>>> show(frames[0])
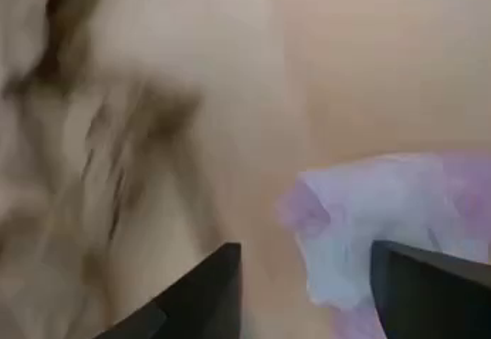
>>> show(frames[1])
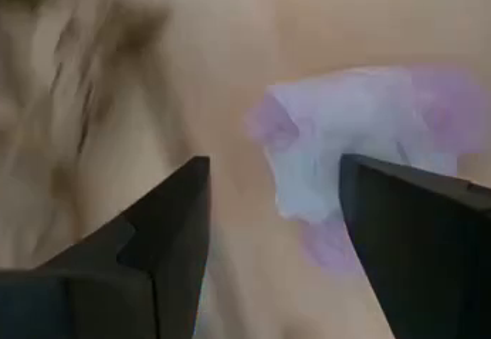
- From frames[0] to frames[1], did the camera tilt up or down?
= down
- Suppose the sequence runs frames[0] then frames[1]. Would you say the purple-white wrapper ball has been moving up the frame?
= yes
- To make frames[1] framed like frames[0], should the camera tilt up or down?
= up
